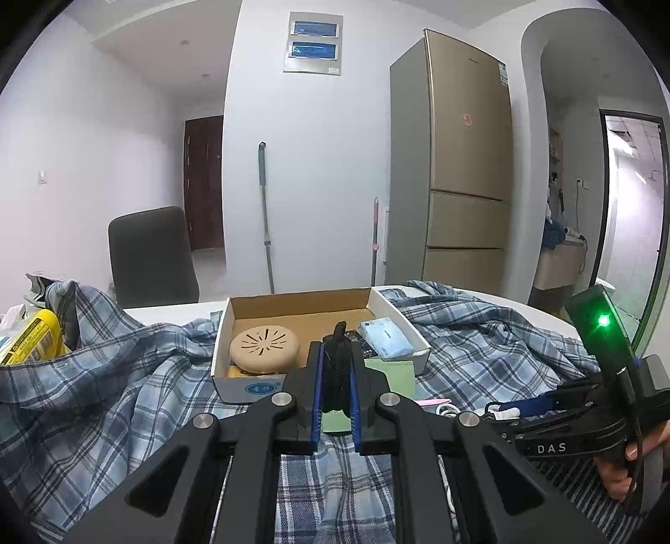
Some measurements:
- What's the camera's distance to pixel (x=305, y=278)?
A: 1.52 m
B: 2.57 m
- A
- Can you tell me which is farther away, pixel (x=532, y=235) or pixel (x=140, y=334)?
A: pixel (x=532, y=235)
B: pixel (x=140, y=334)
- A
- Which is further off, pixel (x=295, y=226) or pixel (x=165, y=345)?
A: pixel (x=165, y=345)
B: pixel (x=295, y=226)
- B
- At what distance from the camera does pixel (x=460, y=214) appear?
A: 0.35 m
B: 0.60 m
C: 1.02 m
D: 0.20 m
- C
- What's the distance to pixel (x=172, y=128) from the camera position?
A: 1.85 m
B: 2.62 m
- B
